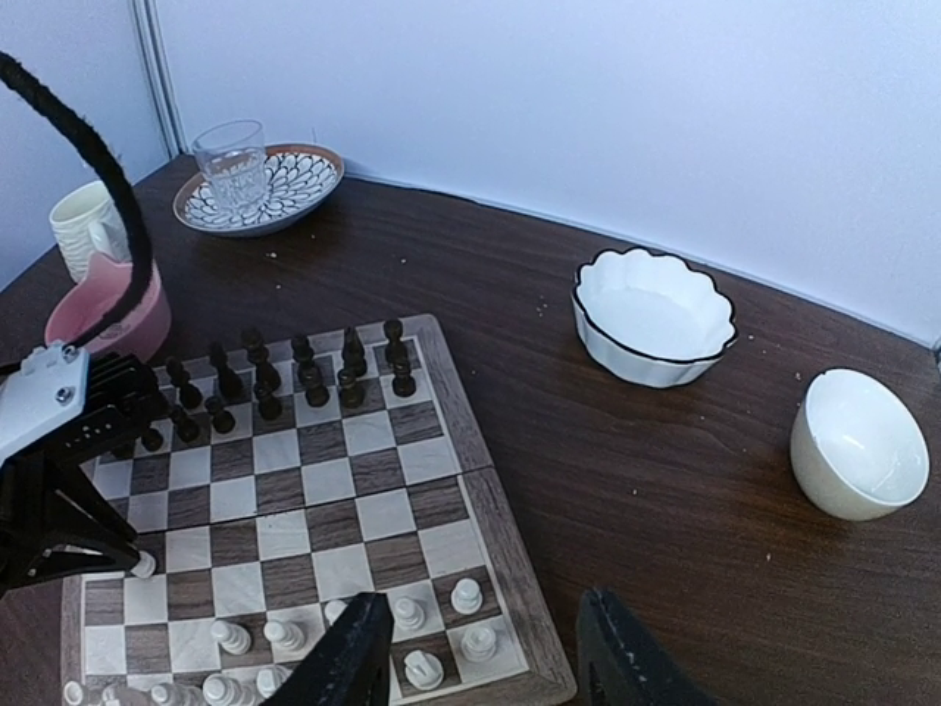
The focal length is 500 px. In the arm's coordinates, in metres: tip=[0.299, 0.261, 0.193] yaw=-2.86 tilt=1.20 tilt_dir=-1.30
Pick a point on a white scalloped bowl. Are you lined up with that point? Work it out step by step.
White scalloped bowl: at (655, 319)
Going straight down, the gripper lands at: (479, 691)
Error right in the image ≈ 0.157 m
Error up in the image ≈ 0.288 m
Image right, in the arm's axes = (cos(yaw), sin(yaw)) = (cos(-2.86), sin(-2.86)) = (-0.961, -0.278)
Image up, in the arm's axes = (-sin(yaw), cos(yaw)) = (0.278, -0.961)
Move = error right × image right + error up × image up = 0.157 × (-0.961, -0.278) + 0.288 × (0.278, -0.961) = (-0.071, -0.320) m
Target = tip + move = (0.299, 0.261) + (-0.071, -0.320) = (0.228, -0.059) m
Length of the move = √((-0.071)² + (-0.320)²) = 0.328 m
Lined up (within 0.02 m)? 0.328 ≥ 0.02, so no
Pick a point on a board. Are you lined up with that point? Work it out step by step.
Board: at (269, 521)
Going straight down, the gripper lands at: (479, 691)
Error right in the image ≈ -0.121 m
Error up in the image ≈ 0.088 m
Image right, in the arm's axes = (cos(yaw), sin(yaw)) = (cos(-2.86), sin(-2.86)) = (-0.961, -0.278)
Image up, in the arm's axes = (-sin(yaw), cos(yaw)) = (0.278, -0.961)
Move = error right × image right + error up × image up = -0.121 × (-0.961, -0.278) + 0.088 × (0.278, -0.961) = (0.141, -0.051) m
Target = tip + move = (0.299, 0.261) + (0.141, -0.051) = (0.440, 0.210) m
Length of the move = √(0.141² + (-0.051)²) = 0.150 m
Lined up (within 0.02 m)? 0.150 ≥ 0.02, so no
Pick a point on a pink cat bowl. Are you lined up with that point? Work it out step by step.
Pink cat bowl: at (141, 331)
Going straight down, the gripper lands at: (479, 691)
Error right in the image ≈ -0.281 m
Error up in the image ≈ 0.237 m
Image right, in the arm's axes = (cos(yaw), sin(yaw)) = (cos(-2.86), sin(-2.86)) = (-0.961, -0.278)
Image up, in the arm's axes = (-sin(yaw), cos(yaw)) = (0.278, -0.961)
Move = error right × image right + error up × image up = -0.281 × (-0.961, -0.278) + 0.237 × (0.278, -0.961) = (0.336, -0.150) m
Target = tip + move = (0.299, 0.261) + (0.336, -0.150) = (0.635, 0.111) m
Length of the move = √(0.336² + (-0.150)²) = 0.368 m
Lined up (within 0.02 m)? 0.368 ≥ 0.02, so no
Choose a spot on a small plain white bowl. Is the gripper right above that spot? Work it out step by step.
Small plain white bowl: at (860, 464)
Going straight down, the gripper lands at: (479, 691)
Error right in the image ≈ 0.299 m
Error up in the image ≈ 0.122 m
Image right, in the arm's axes = (cos(yaw), sin(yaw)) = (cos(-2.86), sin(-2.86)) = (-0.961, -0.278)
Image up, in the arm's axes = (-sin(yaw), cos(yaw)) = (0.278, -0.961)
Move = error right × image right + error up × image up = 0.299 × (-0.961, -0.278) + 0.122 × (0.278, -0.961) = (-0.253, -0.200) m
Target = tip + move = (0.299, 0.261) + (-0.253, -0.200) = (0.046, 0.061) m
Length of the move = √((-0.253)² + (-0.200)²) = 0.323 m
Lined up (within 0.02 m)? 0.323 ≥ 0.02, so no
